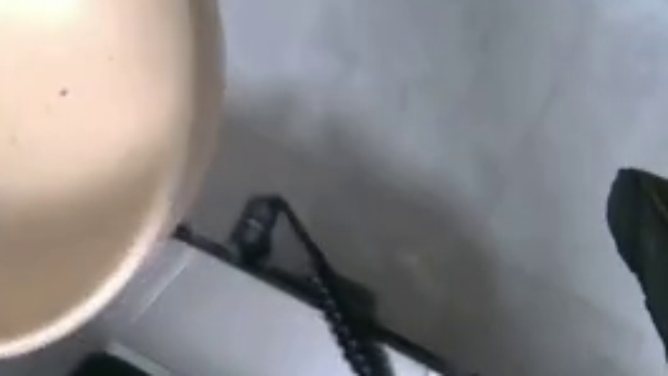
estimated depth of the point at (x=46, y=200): 26 centimeters.
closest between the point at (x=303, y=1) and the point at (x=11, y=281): The point at (x=11, y=281).
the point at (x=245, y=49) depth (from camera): 79 centimeters.
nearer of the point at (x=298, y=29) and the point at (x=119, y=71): The point at (x=119, y=71).
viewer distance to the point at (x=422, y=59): 77 centimeters.
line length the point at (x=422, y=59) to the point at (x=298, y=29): 12 centimeters.
